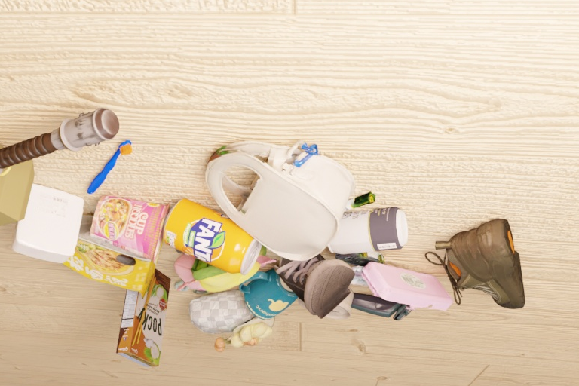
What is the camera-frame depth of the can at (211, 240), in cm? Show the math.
Opposite edges: (167, 218), (257, 258)
Physical span across the line of sight ~ 15.4 cm
Span in the image = sqrt((257 - 167)**2 + (258 - 218)**2) = 98 px
Focal length ~ 690 px
Distance from the camera = focal length * physical span / span in the image = 690 * 15.4 / 98 = 108.4 cm
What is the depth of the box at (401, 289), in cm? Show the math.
Opposite edges: (361, 277), (453, 299)
Physical span across the line of sight ~ 16.7 cm
Span in the image = sqrt((453 - 361)**2 + (299 - 277)**2) = 95 px
Distance from the camera = focal length * physical span / span in the image = 690 * 16.7 / 95 = 121.3 cm
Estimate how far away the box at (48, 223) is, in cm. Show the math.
Opposite edges: (59, 190), (41, 260)
Physical span across the line of sight ~ 11.7 cm
Span in the image = sqrt((59 - 41)**2 + (260 - 190)**2) = 72 px
Distance from the camera = focal length * physical span / span in the image = 690 * 11.7 / 72 = 112.1 cm
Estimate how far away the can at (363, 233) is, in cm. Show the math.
Opposite edges: (328, 244), (408, 237)
Physical span across the line of sight ~ 12.3 cm
Span in the image = sqrt((408 - 328)**2 + (244 - 237)**2) = 80 px
Distance from the camera = focal length * physical span / span in the image = 690 * 12.3 / 80 = 106.1 cm
